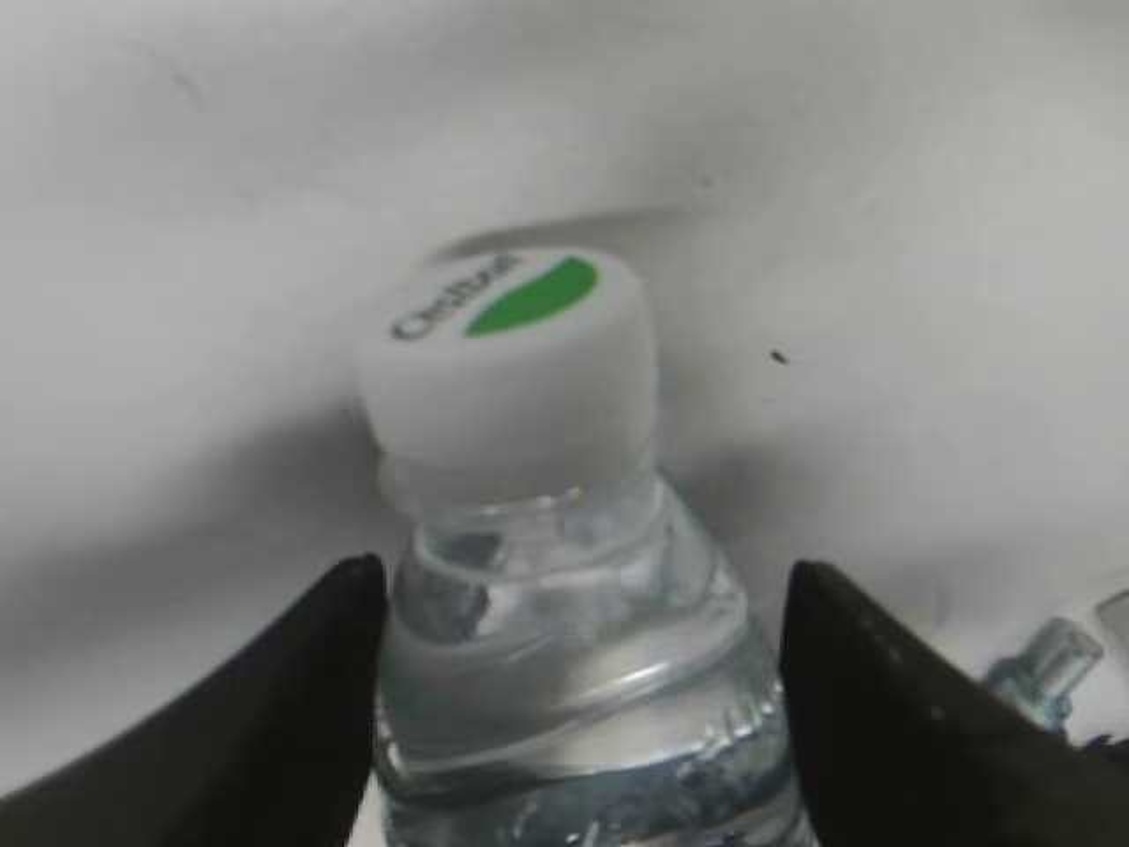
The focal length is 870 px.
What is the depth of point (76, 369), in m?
0.12
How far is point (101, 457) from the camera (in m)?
0.13
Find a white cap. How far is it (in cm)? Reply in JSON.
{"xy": [507, 366], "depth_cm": 10.1}
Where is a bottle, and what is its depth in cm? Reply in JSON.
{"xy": [583, 696], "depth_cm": 9.8}
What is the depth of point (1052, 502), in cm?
13.0
